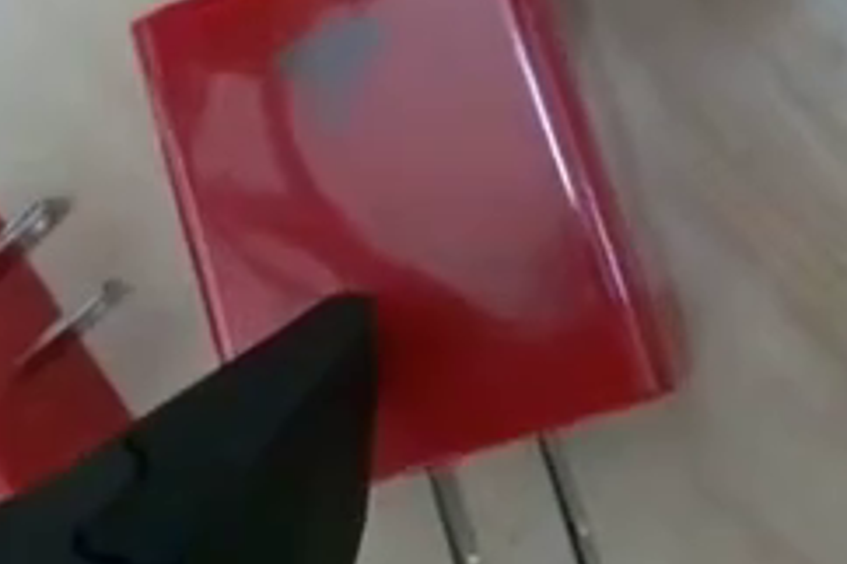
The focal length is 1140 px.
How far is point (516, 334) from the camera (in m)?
0.106
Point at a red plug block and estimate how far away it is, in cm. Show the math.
Pixel: (404, 169)
Edges: (216, 338), (609, 200)
Apparent size = √((609 − 216)² + (338 − 200)²) = 417 px
True size ≈ 4.2 cm
Distance = focal length × true size / apparent size = 1140 × 4.2 / 417 = 11.5 cm
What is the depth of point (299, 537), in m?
0.079
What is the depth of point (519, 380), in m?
0.106
